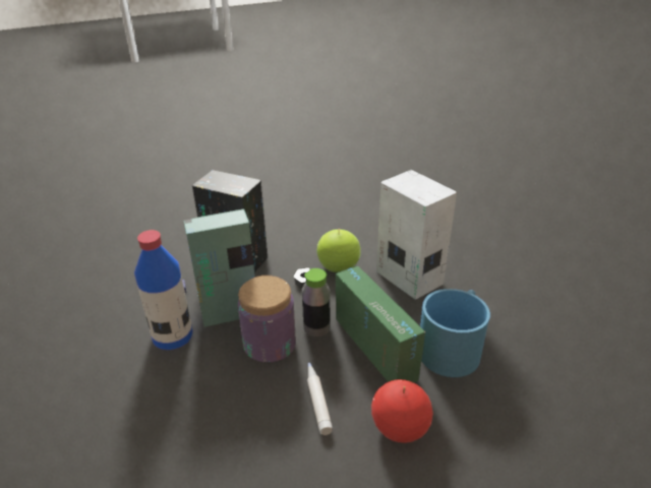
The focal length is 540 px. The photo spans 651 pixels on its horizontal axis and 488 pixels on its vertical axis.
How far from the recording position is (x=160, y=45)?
7.420ft

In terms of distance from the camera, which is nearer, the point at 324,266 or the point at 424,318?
the point at 424,318

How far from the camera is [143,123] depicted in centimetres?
153.7

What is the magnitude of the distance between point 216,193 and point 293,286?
0.204 meters

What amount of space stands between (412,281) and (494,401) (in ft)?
0.750

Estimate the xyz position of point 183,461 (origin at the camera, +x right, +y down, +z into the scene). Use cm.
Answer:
(-17.3, 26.5, 64.3)

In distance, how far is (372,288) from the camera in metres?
0.766

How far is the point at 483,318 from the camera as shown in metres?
0.752

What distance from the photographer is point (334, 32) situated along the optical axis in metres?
2.353

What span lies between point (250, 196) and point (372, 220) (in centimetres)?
30.7

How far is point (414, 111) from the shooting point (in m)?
1.564

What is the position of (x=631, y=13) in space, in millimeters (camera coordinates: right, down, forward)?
(1344, -1015, 2451)

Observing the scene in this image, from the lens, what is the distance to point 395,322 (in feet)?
2.322

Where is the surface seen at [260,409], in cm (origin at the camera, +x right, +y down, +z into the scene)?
(-8.6, 21.9, 70.6)

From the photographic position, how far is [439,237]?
844 millimetres

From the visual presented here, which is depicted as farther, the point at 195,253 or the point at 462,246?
the point at 462,246

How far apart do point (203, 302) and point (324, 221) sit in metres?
0.361

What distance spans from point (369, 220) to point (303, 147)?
37.9cm

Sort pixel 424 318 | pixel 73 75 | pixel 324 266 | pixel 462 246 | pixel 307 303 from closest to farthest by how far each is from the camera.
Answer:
1. pixel 424 318
2. pixel 307 303
3. pixel 324 266
4. pixel 462 246
5. pixel 73 75

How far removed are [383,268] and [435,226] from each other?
141 millimetres

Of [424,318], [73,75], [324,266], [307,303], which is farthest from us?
[73,75]

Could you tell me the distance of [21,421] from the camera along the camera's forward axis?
688mm
